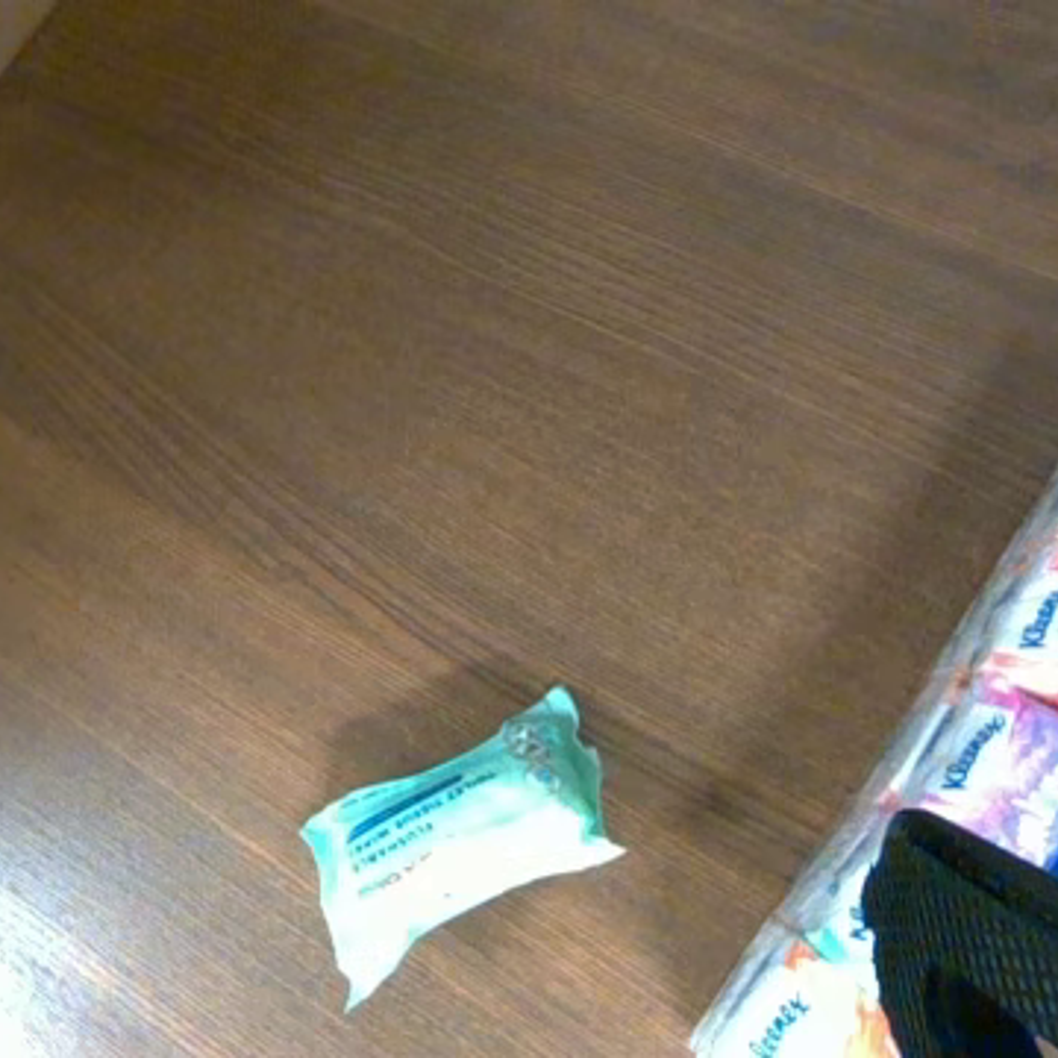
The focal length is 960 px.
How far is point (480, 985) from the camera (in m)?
0.364
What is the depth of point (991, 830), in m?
0.293
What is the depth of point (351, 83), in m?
0.496
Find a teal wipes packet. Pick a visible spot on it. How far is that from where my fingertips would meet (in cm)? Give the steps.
Where the fingertips would meet: at (401, 869), depth: about 9.5 cm
Teal wipes packet: at (439, 839), depth: about 33.7 cm
Forward = object depth - fingertip depth = 33.7 - 9.5 = 24.2 cm
Right of the fingertips: about 1.1 cm
Down from the fingertips: about 7.5 cm
Straight-line distance = sqrt(forward^2 + right^2 + down^2) = sqrt(24.2^2 + 1.1^2 + 7.5^2) = 25.4 cm
